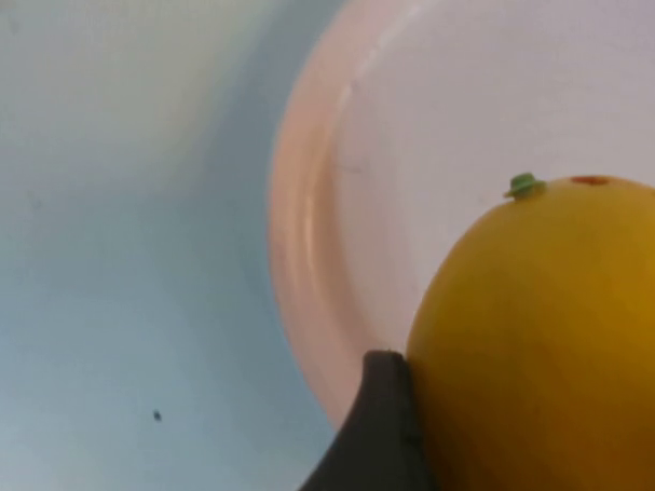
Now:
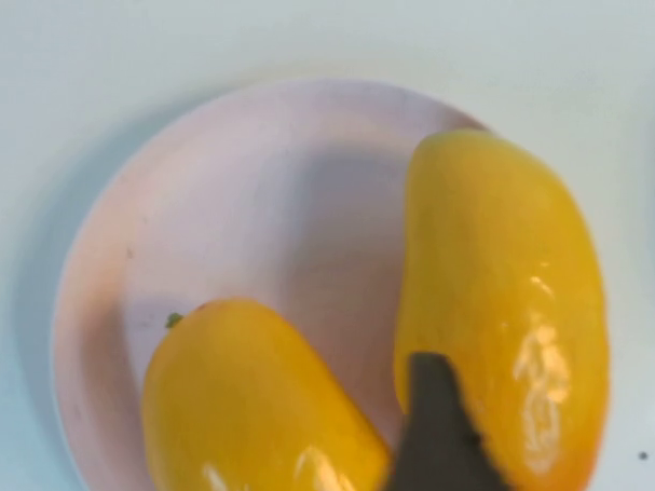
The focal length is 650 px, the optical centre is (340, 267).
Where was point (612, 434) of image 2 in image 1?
out of view
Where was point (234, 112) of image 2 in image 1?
out of view
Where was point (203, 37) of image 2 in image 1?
out of view
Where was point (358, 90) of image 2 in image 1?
out of view
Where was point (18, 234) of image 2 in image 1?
[217, 84]
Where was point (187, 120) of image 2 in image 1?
out of view
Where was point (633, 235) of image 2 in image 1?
out of view
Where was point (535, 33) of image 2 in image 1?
out of view
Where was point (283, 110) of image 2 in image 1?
out of view
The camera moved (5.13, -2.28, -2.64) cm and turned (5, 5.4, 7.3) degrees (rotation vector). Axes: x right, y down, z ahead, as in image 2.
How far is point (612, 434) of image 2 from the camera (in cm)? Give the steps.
Match in image 1: out of view, so can't triangulate
Depth ≈ 23.4 cm
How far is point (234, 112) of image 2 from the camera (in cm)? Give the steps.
Match in image 1: out of view, so can't triangulate
Depth ≈ 22.2 cm
